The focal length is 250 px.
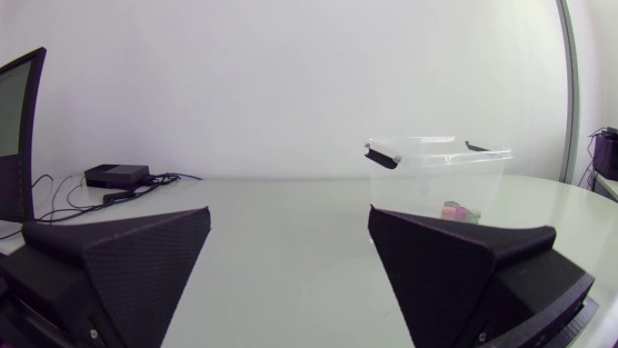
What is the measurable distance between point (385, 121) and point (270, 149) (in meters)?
0.382

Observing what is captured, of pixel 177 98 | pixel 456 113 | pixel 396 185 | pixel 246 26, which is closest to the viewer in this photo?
pixel 396 185

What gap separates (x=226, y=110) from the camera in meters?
0.750

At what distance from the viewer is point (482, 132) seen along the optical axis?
0.806 m

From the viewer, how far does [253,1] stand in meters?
0.645

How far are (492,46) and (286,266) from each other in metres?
1.052

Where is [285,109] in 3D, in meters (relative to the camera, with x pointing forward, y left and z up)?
(0.757, 0.073, 0.199)

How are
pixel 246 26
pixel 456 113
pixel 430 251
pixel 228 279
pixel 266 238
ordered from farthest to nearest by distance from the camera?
pixel 456 113, pixel 246 26, pixel 266 238, pixel 228 279, pixel 430 251

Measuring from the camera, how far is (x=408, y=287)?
0.077 m

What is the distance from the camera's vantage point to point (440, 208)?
38.8 cm

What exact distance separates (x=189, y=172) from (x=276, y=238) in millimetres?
502

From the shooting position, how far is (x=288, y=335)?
25.1cm

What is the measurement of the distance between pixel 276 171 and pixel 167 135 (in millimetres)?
403

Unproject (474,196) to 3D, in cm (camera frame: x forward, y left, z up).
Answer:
(39.5, -30.6, -4.8)

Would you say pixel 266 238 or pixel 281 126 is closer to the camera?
pixel 266 238

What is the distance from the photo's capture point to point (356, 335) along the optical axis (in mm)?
250

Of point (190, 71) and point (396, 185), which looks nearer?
point (396, 185)

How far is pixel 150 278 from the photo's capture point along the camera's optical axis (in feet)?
0.193

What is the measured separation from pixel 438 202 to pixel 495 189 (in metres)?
0.158

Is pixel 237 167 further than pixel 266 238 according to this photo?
Yes

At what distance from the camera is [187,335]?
0.229 m

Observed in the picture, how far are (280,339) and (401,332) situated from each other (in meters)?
0.141

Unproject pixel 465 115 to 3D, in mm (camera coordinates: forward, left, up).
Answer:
(784, -581, 200)
